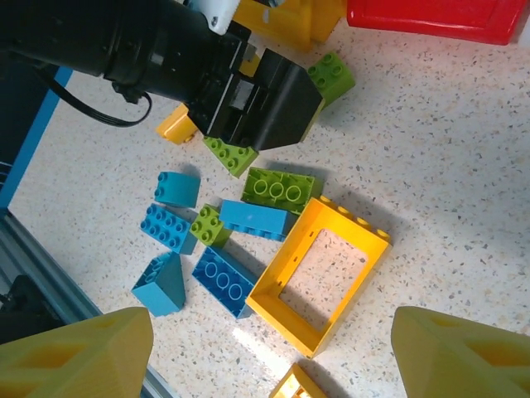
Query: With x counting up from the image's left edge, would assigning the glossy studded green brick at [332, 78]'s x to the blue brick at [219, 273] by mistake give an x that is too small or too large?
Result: too large
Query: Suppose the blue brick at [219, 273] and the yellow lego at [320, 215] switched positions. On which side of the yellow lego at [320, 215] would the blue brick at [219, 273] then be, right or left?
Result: right
